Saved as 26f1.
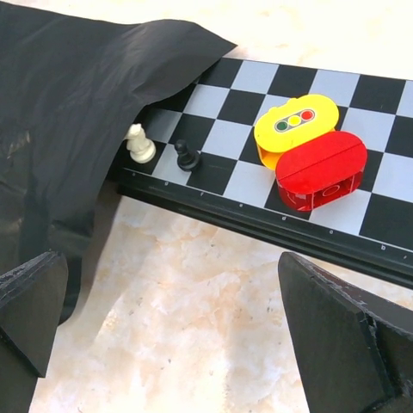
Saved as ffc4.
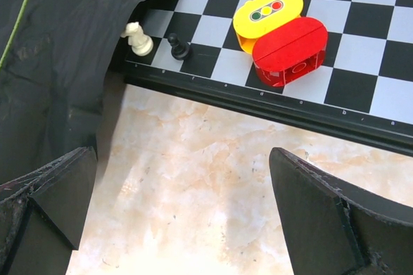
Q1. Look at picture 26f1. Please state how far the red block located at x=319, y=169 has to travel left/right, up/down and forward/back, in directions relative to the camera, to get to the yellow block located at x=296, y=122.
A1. left by 10 mm; up by 38 mm; forward by 19 mm

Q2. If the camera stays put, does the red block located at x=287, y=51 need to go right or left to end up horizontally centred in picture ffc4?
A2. left

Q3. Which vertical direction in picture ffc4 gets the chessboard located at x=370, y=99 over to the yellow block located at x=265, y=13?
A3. up

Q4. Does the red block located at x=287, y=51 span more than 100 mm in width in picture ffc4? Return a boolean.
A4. false

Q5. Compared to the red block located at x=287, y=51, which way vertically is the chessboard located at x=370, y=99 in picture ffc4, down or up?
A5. down

